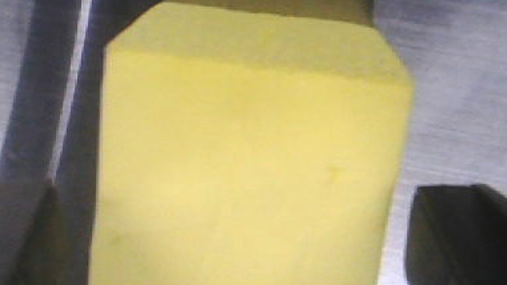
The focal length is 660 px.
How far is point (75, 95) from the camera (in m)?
0.190
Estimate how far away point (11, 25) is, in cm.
18.8
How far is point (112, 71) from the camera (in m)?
0.121
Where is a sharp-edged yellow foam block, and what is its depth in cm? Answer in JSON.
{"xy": [254, 127], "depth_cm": 11.5}
